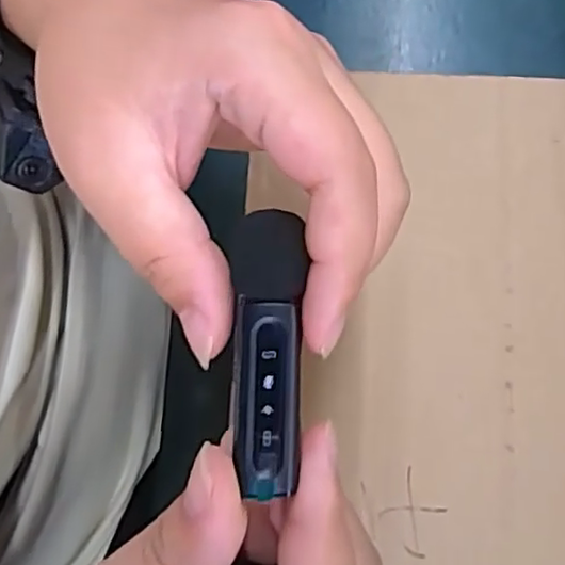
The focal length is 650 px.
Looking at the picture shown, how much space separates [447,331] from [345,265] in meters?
0.154

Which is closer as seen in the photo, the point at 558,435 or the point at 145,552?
the point at 145,552

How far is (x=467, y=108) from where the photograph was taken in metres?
0.290

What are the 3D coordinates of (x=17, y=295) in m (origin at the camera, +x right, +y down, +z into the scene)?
(-0.118, 0.002, 0.332)

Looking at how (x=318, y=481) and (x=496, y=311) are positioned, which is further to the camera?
(x=496, y=311)

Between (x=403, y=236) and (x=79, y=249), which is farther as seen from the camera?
(x=79, y=249)

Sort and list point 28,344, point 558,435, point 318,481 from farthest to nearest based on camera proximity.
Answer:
point 28,344
point 558,435
point 318,481

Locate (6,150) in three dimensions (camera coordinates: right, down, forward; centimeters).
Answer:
(-10.0, -5.1, 25.7)

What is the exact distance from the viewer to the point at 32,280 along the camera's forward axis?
1.125 ft

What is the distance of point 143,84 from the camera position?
0.159 metres

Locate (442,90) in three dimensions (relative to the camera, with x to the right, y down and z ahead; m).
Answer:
(0.076, -0.092, 0.292)

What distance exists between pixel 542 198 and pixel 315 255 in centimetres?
17.5

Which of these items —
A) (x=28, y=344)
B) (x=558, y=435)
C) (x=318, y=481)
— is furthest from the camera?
(x=28, y=344)

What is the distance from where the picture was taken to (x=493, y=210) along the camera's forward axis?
0.943 ft

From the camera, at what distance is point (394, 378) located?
29.8 centimetres

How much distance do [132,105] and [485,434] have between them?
20.9 cm

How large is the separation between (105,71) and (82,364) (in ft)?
0.808

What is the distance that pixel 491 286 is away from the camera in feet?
0.948

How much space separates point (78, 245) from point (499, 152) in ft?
0.746

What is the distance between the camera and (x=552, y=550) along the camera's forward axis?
281 mm

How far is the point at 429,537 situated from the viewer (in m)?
0.291

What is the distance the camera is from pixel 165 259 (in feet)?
0.544

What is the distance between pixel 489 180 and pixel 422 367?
9.0 cm
